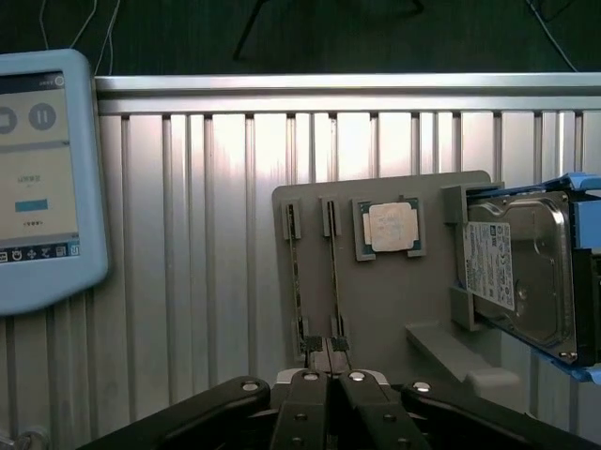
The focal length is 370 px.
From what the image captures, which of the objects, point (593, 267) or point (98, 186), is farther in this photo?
point (98, 186)

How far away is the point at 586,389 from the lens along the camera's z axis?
14.26 inches

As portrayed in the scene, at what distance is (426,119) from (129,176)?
29.3cm

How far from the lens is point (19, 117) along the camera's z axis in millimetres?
324

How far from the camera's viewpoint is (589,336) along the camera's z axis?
0.204 m

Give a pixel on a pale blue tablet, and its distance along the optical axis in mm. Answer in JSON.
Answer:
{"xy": [38, 177], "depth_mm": 324}

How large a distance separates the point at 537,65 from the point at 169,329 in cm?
137.4

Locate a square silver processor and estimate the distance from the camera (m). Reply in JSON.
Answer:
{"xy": [389, 229], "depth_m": 0.335}

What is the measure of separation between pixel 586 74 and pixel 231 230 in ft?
1.222

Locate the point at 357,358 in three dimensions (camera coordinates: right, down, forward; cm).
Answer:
(5.5, 12.3, 35.0)

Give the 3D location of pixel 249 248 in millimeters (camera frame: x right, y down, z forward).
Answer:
(-48, 19, 356)

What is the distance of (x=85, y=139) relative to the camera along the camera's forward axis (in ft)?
1.057

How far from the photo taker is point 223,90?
0.353 meters

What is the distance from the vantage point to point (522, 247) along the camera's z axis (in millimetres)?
240

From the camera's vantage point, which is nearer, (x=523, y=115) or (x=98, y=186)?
(x=98, y=186)

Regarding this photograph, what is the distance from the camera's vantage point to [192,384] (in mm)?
358

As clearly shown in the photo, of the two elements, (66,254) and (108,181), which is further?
(108,181)

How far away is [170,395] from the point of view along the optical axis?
358 mm

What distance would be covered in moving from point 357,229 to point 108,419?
0.306 metres

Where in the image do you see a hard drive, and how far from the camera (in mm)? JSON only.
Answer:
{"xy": [516, 272], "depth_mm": 248}

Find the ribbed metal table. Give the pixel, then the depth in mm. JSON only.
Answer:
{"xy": [206, 234], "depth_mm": 356}
